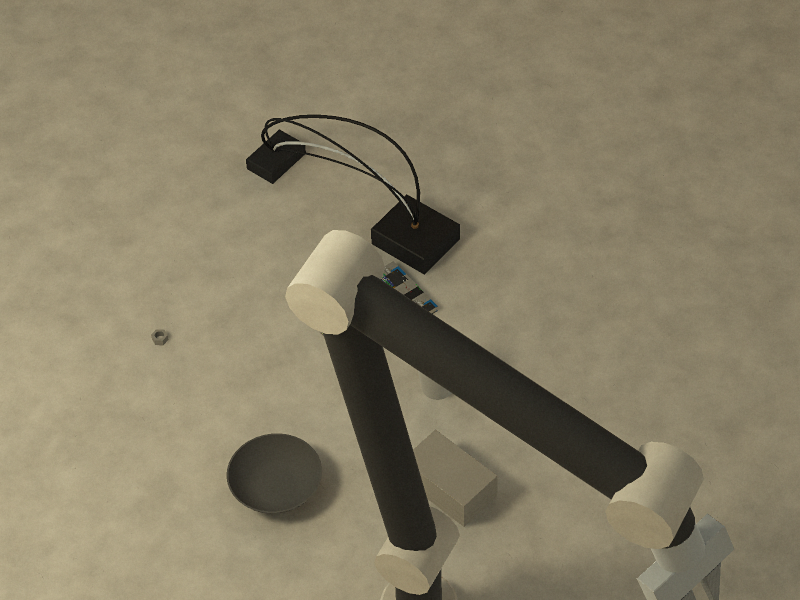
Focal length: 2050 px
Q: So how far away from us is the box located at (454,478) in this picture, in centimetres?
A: Roughly 339 cm
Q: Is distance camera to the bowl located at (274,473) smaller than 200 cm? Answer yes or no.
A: No
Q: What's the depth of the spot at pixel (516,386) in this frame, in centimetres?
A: Roughly 267 cm
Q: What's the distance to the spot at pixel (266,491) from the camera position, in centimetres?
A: Roughly 345 cm
